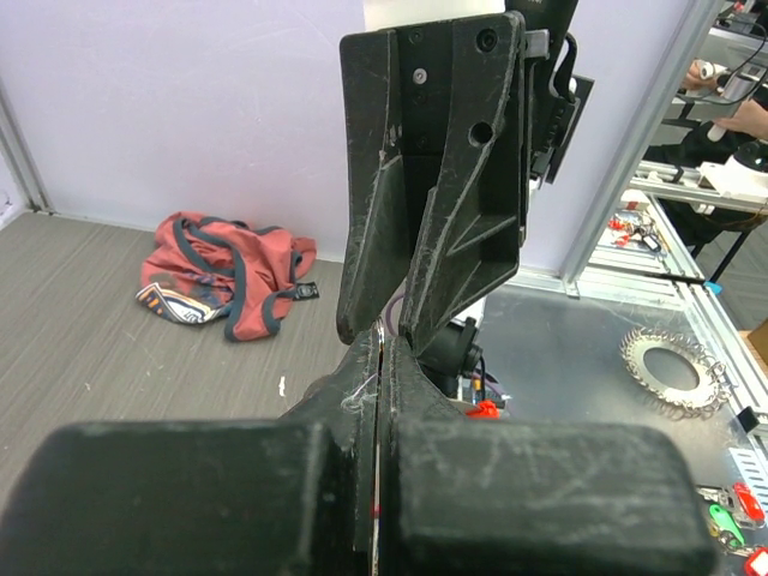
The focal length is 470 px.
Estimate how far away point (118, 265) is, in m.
0.770
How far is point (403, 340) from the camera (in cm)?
13.5
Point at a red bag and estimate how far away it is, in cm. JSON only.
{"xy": [228, 276], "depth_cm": 73.2}
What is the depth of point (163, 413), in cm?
58.6
